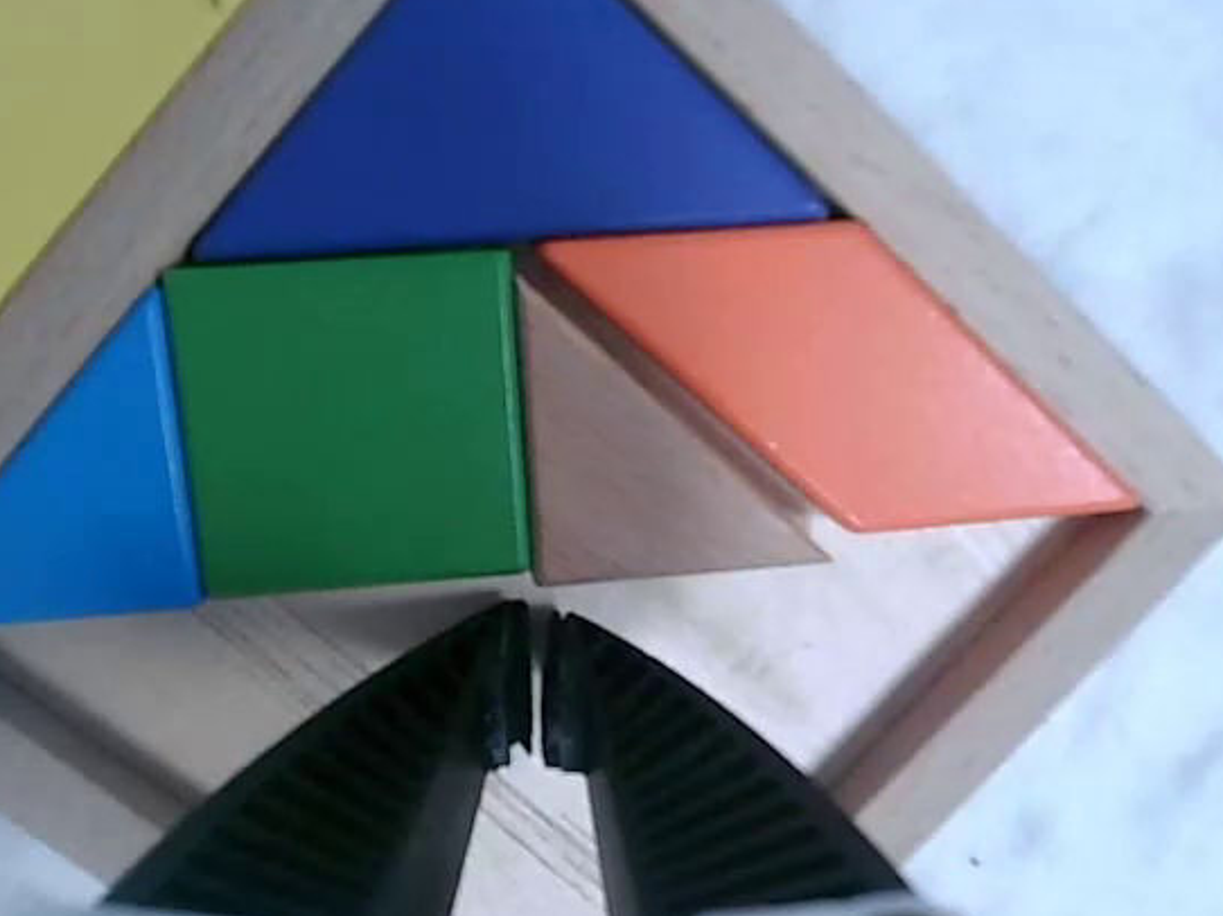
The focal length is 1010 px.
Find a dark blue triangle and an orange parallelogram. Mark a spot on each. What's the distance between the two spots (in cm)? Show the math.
Dark blue triangle: at (511, 107), depth ≈ 10.5 cm
Orange parallelogram: at (824, 377), depth ≈ 11.4 cm
Offset in the image plane ≈ 4.4 cm
Depth offset = 11.4 − 10.5 = 0.9 cm
Distance = √(offset in the image plane² + depth offset²) = √(4.4² + 0.9²) = 4.5 cm
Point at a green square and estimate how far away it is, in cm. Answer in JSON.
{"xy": [346, 425], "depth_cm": 10.9}
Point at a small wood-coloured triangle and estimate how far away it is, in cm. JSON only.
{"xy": [632, 465], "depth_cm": 11.3}
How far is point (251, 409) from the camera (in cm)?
10.8
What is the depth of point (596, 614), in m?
0.125
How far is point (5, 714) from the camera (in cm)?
11.5
